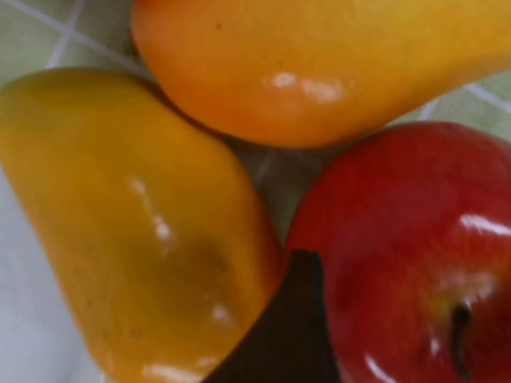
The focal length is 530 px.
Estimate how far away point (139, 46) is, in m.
0.15
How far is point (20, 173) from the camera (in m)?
0.15
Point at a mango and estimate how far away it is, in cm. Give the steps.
Pixel: (133, 223)
Edge pixels: (48, 258), (241, 167)
Span in pixels = √((241 − 48)² + (258 − 167)²) = 213 px
Actual span ≈ 6.2 cm
Depth = focal length × actual span ÷ span in pixels = 530 × 6.2 ÷ 213 = 15.4 cm
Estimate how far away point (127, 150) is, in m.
0.15
